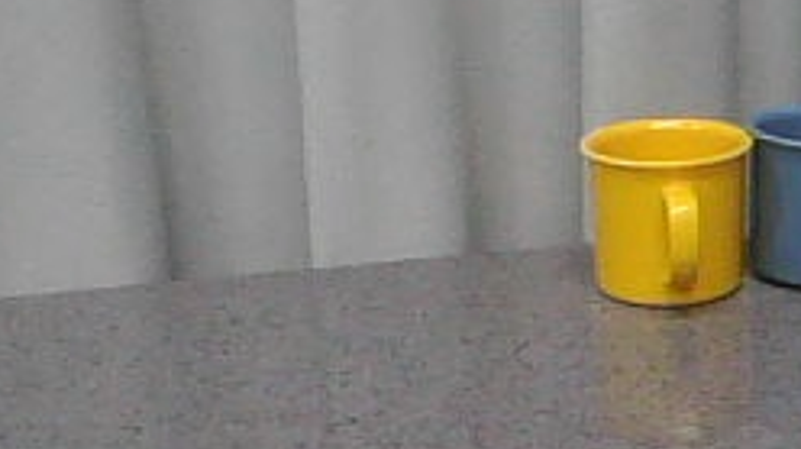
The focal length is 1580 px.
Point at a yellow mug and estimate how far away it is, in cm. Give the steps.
Pixel: (666, 176)
Endpoints: (595, 213), (744, 213)
Apparent size = 744 - 595 = 149 px
Physical size ~ 6.5 cm
Depth = focal length * physical size / apparent size = 1580 * 6.5 / 149 = 68.9 cm
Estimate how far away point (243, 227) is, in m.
0.77
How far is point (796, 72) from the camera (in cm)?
78.9
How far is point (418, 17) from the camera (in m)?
0.73
